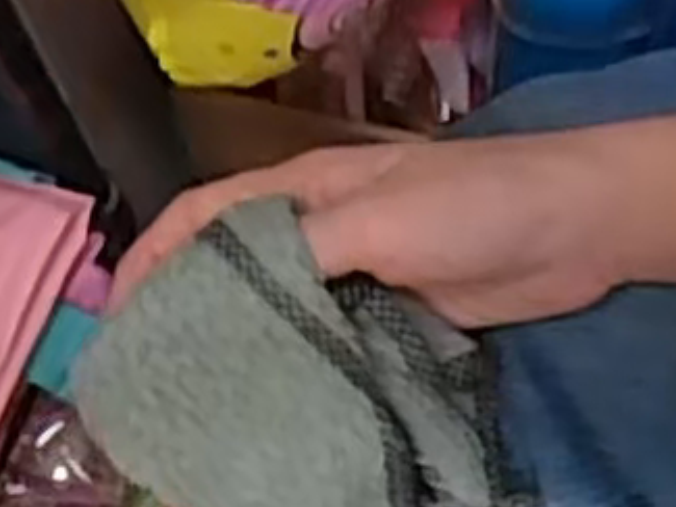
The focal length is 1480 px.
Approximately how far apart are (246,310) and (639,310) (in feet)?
0.38

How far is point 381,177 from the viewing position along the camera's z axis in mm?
396

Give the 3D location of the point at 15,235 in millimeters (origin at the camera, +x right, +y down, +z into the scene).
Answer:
(-107, -6, 510)

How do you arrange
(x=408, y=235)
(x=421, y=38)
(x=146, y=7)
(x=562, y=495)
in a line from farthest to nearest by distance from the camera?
(x=421, y=38) > (x=562, y=495) > (x=146, y=7) > (x=408, y=235)

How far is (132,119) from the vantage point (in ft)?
2.04

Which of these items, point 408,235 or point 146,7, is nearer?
point 408,235

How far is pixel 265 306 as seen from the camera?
393 millimetres

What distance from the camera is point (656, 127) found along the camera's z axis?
395 millimetres

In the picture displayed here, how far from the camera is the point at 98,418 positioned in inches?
16.45

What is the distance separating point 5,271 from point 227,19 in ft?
0.43

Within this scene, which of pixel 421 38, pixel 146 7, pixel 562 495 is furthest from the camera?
pixel 421 38

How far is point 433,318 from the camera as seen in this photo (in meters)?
0.43

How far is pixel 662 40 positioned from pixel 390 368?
0.600 feet

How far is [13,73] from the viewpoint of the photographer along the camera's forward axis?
48.1 cm

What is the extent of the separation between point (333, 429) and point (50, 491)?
28.5 cm

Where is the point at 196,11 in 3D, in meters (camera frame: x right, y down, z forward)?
(-0.039, -0.068, 0.427)

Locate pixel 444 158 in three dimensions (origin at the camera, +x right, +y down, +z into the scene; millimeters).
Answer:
(28, -25, 391)

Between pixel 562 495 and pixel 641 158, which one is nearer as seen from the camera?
pixel 641 158

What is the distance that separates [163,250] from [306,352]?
0.174 feet

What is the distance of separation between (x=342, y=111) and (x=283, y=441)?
24.9 centimetres

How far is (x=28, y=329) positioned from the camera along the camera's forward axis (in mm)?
505

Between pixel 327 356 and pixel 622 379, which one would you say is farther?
pixel 622 379

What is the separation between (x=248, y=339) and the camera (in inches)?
15.69
